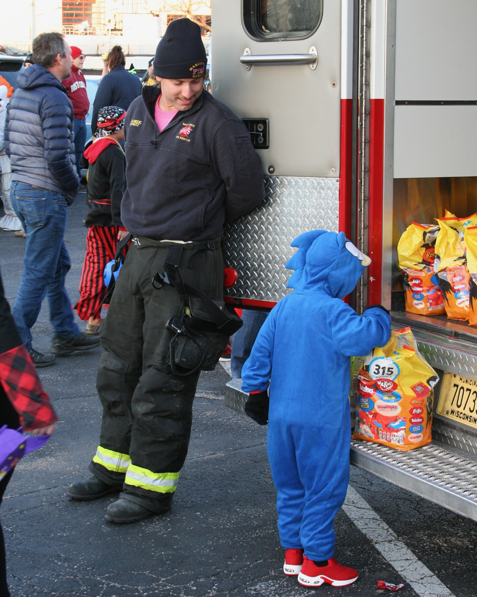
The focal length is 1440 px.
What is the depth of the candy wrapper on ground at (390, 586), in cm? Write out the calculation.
Edge pixels: (377, 582), (404, 586)
Physical span ≈ 11.0 cm
Span in pixels = √((404 - 377)² + (586 - 582)²) = 27 px
Depth = focal length × physical span / span in pixels = 1440 × 11.0 / 27 = 586.7 cm
